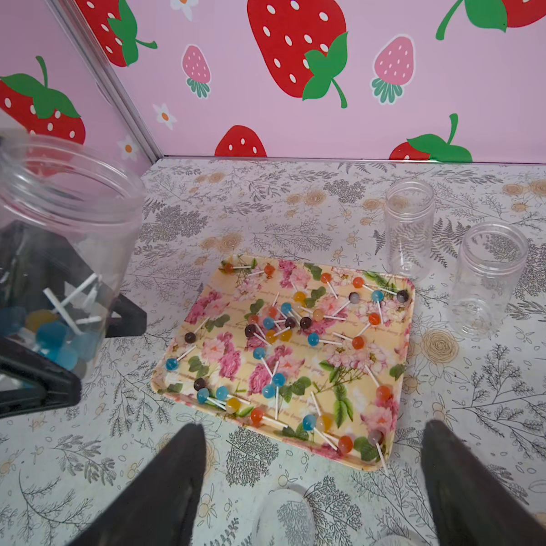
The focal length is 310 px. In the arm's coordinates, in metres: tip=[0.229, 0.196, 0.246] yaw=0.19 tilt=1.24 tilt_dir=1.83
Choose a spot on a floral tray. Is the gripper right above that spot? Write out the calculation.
Floral tray: at (210, 303)
Going straight down, the gripper lands at: (370, 534)
Gap right in the picture ~ -0.202 m
Gap up in the picture ~ 0.252 m
Picture right, in the arm's axes = (cos(yaw), sin(yaw)) = (cos(0.19), sin(0.19)) = (0.982, 0.189)
Picture up, in the arm's axes = (-sin(yaw), cos(yaw)) = (-0.189, 0.982)
Move = gap right * picture right + gap up * picture up = -0.202 * (0.982, 0.189) + 0.252 * (-0.189, 0.982) = (-0.246, 0.209) m
New position = tip + move = (0.229, 0.196) + (-0.246, 0.209) = (-0.017, 0.405) m
Length of the move = sqrt((-0.246)**2 + 0.209**2) = 0.323 m
Lined up (within 0.02 m)? 0.323 >= 0.02, so no
